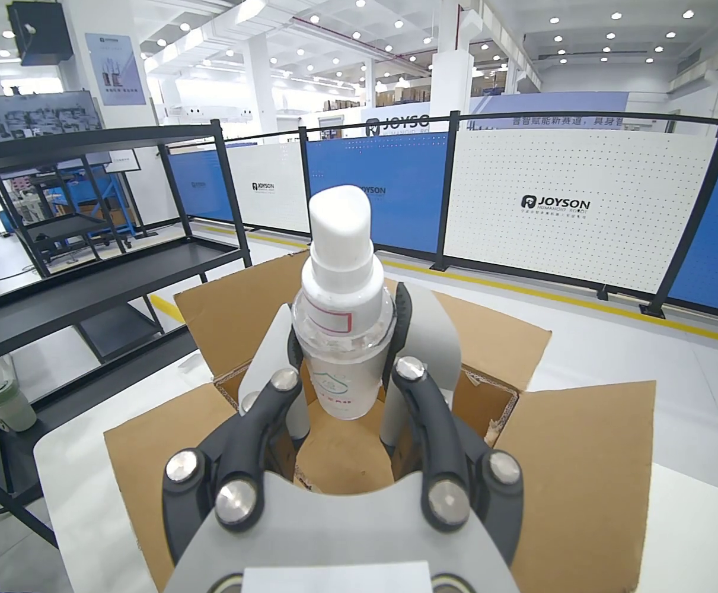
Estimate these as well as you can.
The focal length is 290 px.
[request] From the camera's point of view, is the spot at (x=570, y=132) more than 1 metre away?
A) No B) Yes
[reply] B
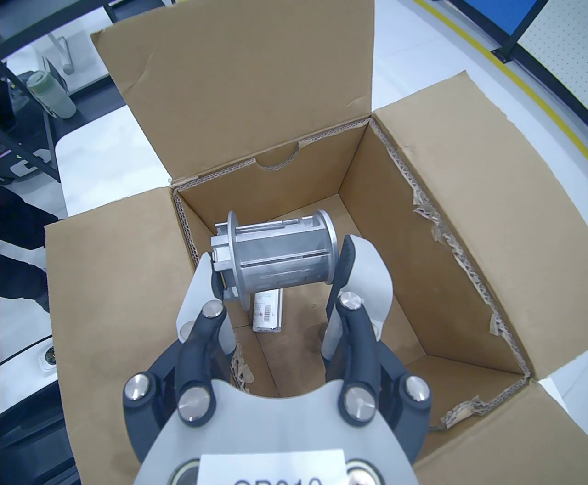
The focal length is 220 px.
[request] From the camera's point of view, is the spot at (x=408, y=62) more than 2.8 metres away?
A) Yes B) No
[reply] B
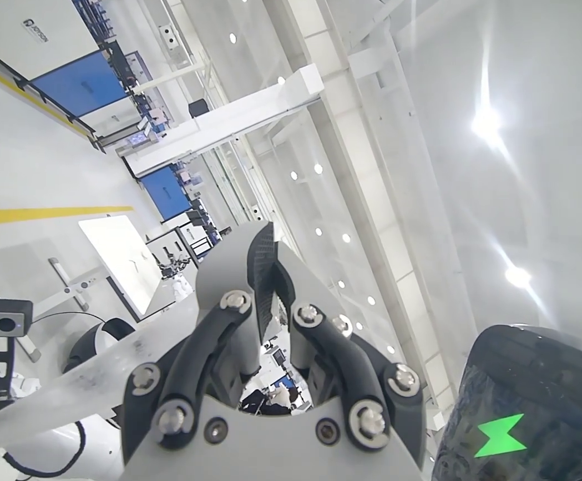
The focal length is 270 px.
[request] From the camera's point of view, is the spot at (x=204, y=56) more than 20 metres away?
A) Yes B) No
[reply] B
